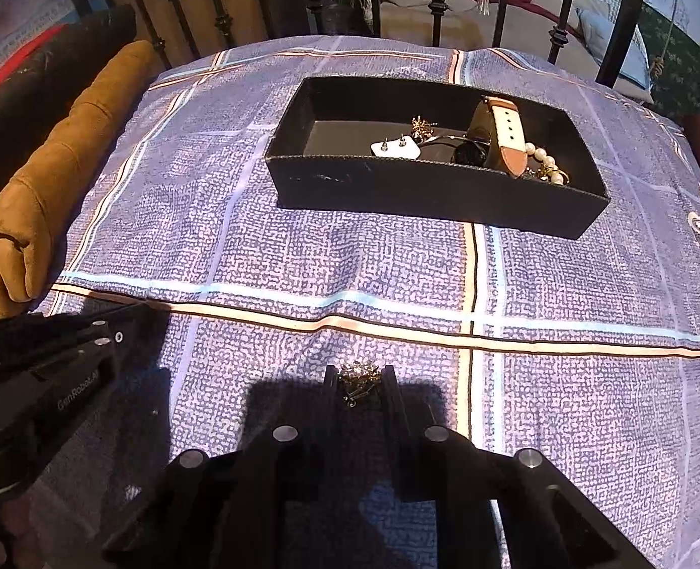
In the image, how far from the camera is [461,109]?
191 millimetres

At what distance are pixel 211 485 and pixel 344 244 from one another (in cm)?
13.3

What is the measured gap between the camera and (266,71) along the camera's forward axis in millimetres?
279

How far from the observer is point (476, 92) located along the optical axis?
175 mm

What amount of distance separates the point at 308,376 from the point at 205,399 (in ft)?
0.17

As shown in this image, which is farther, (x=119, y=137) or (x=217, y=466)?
(x=119, y=137)

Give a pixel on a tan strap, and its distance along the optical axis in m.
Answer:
[507, 130], 0.133 m

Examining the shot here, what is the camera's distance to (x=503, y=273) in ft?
0.51

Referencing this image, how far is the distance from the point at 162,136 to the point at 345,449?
0.32m

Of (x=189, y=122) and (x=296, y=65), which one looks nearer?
(x=189, y=122)

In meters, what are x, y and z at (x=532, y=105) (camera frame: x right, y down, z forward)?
(0.132, -0.133, 0.170)

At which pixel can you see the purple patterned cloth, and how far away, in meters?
(358,270), 0.158 meters

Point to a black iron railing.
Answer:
(434, 9)

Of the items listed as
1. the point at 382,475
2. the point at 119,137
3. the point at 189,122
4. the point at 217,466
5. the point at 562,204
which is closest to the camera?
the point at 217,466

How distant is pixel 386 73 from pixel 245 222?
8.31 inches

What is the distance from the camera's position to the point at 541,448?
0.11 meters

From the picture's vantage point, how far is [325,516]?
0.10 metres

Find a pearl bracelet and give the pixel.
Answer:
(542, 158)

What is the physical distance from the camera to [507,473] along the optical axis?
2.39 inches

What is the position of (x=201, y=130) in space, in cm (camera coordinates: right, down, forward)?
(-13.7, -14.2, 23.6)

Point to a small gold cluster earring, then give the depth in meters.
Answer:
(358,376), 0.134 meters

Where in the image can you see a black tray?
(409, 190)

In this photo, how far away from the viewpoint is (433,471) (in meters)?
0.07
